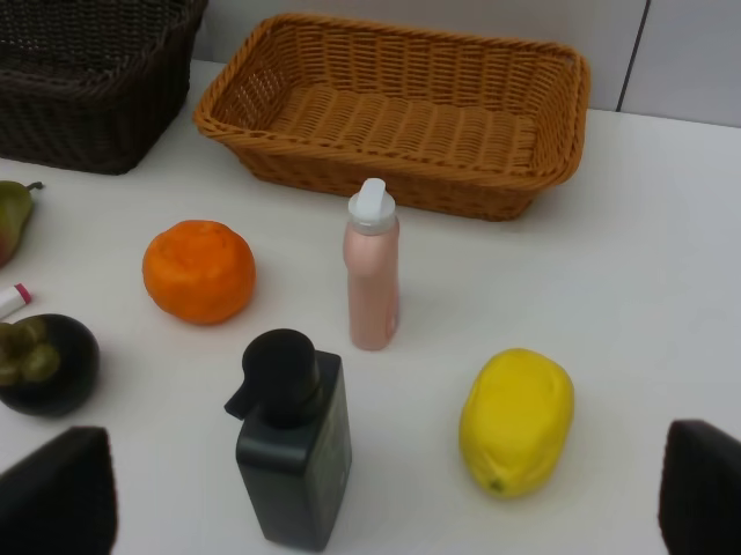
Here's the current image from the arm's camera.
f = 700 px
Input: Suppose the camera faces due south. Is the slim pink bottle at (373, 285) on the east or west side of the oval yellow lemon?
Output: East.
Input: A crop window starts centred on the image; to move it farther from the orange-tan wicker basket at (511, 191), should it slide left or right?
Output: Left.
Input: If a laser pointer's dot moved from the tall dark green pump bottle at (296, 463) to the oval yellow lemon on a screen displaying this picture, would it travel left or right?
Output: Right.
